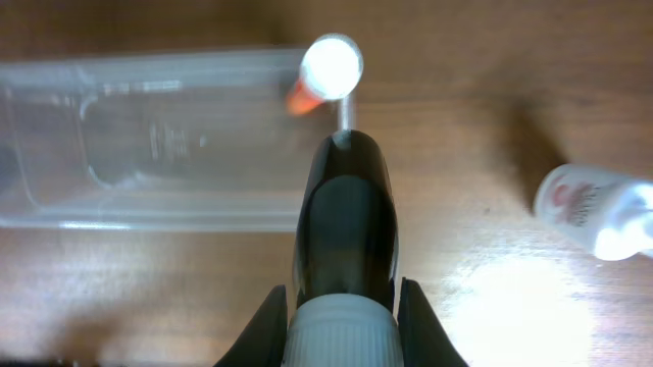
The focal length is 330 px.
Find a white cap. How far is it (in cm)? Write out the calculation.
Position in the image: (332, 62)
Endpoints: (311, 45), (354, 88)
Apparent size = √((354 - 311)² + (88 - 45)²) = 61 px
True size ≈ 3.4 cm
Depth = focal length × true size / apparent size = 330 × 3.4 / 61 = 18.4 cm
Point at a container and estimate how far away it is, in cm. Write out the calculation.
Position in the image: (155, 142)
Endpoints: (168, 55), (168, 228)
Apparent size = 228 - 55 = 173 px
True size ≈ 18.9 cm
Depth = focal length × true size / apparent size = 330 × 18.9 / 173 = 36.1 cm
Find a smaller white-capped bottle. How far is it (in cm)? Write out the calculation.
Position in the image: (593, 202)
Endpoints: (587, 249), (607, 171)
Apparent size = √((607 - 587)² + (249 - 171)²) = 81 px
True size ≈ 6.4 cm
Depth = focal length × true size / apparent size = 330 × 6.4 / 81 = 26.1 cm
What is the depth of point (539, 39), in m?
0.300
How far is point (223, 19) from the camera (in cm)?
32.8
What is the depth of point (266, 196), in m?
0.357
